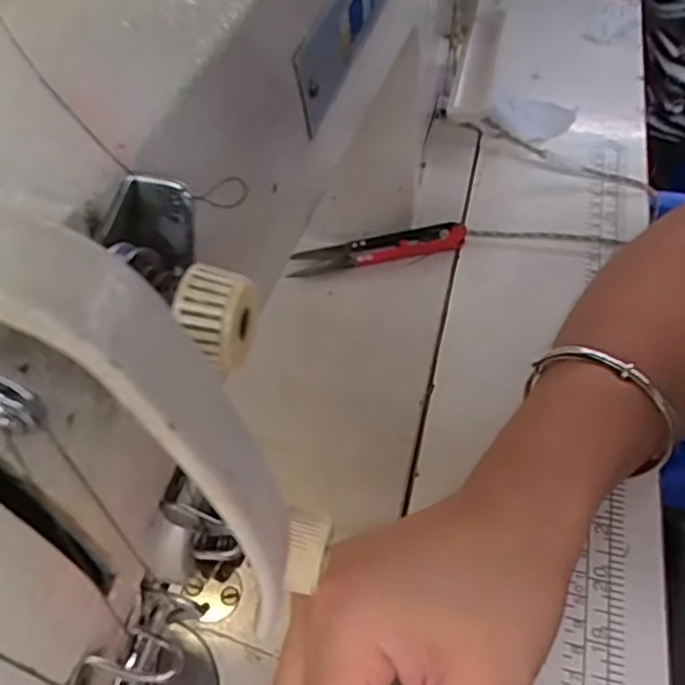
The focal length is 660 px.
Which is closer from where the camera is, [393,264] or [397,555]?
[397,555]

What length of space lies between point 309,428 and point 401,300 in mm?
98

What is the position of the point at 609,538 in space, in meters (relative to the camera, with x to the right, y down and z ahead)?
(0.118, 0.087, 0.293)

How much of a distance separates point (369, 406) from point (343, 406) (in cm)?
1.3

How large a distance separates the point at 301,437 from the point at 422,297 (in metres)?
0.11

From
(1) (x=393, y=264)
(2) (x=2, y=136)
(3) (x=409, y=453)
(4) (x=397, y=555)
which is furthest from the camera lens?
(1) (x=393, y=264)

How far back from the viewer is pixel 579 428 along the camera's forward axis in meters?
0.24

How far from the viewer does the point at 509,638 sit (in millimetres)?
195

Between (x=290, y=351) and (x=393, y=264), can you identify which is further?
(x=393, y=264)

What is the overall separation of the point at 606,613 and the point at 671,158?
51.9 centimetres

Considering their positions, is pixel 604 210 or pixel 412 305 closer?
pixel 412 305

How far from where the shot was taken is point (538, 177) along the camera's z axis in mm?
445

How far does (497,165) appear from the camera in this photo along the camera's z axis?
0.44 meters

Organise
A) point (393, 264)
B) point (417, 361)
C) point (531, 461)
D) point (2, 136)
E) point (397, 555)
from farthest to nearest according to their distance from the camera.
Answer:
point (393, 264)
point (417, 361)
point (531, 461)
point (397, 555)
point (2, 136)

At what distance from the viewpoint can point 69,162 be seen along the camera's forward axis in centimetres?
10.6

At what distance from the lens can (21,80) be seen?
0.11 meters

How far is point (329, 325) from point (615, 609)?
0.626 ft

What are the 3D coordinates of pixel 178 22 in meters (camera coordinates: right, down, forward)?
(-0.033, -0.063, 0.132)

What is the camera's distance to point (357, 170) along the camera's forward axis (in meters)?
0.36

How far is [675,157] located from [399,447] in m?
0.50

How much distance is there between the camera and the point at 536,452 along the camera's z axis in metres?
0.24

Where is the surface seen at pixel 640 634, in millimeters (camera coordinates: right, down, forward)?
(121, 119, 270)

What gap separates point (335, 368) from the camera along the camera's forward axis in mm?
347
